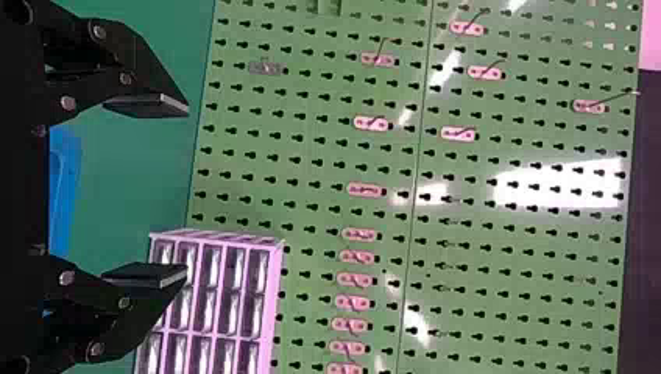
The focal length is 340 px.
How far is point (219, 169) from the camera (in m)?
0.75
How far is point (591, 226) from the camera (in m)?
0.76
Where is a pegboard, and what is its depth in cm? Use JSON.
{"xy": [494, 215], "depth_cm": 75.8}
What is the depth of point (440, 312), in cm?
75.2
